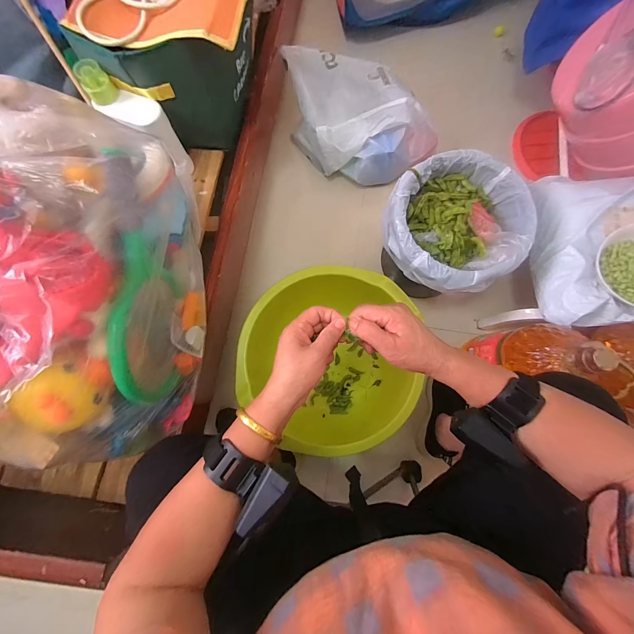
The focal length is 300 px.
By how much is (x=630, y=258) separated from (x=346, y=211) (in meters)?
0.660

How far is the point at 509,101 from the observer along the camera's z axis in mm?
1089

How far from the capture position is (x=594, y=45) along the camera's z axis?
610 mm

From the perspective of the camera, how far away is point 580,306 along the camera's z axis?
593 millimetres

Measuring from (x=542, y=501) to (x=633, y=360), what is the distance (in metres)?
0.436

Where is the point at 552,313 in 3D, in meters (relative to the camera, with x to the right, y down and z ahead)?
(0.503, -0.007, 0.631)

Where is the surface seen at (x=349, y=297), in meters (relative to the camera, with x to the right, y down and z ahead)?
(0.074, -0.044, 0.675)

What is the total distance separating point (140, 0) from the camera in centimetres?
52.0

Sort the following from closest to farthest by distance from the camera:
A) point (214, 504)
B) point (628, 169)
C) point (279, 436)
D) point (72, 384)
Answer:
point (214, 504) → point (279, 436) → point (72, 384) → point (628, 169)

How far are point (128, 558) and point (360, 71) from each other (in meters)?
1.057

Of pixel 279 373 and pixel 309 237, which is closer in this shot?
pixel 279 373

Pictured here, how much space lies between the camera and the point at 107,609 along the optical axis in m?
0.244

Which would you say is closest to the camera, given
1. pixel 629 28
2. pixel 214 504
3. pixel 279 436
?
pixel 214 504

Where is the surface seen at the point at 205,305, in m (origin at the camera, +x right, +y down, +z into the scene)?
(-0.221, -0.023, 0.586)

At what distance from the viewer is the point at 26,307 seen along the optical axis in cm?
30.4

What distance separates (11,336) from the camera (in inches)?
12.14

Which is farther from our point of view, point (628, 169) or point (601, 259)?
point (628, 169)

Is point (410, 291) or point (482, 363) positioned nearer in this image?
point (482, 363)

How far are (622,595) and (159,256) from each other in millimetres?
566

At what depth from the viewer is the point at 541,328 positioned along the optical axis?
0.574m

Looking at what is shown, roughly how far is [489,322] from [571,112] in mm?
491

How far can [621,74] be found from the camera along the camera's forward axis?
55.3 centimetres

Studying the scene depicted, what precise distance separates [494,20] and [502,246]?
99.4 centimetres
